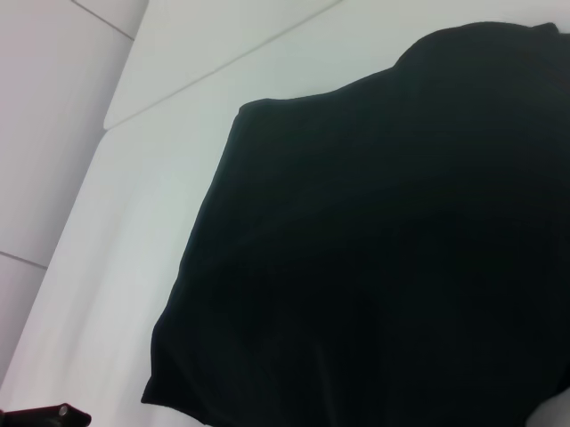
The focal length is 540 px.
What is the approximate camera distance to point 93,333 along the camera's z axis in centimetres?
53.5

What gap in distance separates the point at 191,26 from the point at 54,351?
16.46 inches

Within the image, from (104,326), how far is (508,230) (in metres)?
0.41

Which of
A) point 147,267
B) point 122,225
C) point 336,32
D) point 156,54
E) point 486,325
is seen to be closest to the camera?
point 486,325

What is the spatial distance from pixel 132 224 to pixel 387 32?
0.34 metres

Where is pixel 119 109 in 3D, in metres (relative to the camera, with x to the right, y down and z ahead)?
(-0.244, -0.153, 0.778)

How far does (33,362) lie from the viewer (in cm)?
63.5

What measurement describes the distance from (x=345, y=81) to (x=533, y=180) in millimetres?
179

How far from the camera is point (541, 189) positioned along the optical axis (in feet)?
0.76

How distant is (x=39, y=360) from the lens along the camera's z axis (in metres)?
0.62

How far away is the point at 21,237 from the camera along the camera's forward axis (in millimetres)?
788

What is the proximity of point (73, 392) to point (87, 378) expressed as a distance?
0.090 feet

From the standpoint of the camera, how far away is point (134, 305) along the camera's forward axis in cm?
49.2

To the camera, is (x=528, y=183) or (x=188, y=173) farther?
(x=188, y=173)

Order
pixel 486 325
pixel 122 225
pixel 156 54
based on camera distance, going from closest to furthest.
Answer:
pixel 486 325
pixel 122 225
pixel 156 54

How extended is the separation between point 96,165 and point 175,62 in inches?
7.67

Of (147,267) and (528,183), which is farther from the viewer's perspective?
(147,267)

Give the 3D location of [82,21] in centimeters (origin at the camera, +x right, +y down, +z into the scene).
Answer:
(-32.1, -30.1, 84.2)

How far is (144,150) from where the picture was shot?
2.086ft

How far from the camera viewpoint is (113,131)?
0.76 meters

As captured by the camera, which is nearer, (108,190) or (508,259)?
(508,259)

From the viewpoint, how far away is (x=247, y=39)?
53.8cm

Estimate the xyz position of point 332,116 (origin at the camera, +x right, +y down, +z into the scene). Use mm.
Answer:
(28, -66, 357)
